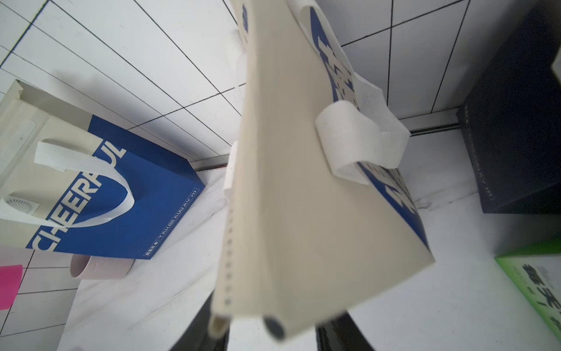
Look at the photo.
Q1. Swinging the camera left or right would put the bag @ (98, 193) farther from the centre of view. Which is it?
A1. right

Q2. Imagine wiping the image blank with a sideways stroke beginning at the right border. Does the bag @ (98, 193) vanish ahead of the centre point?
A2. no

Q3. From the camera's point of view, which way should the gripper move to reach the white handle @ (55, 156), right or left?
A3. left

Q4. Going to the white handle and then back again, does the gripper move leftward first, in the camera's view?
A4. yes

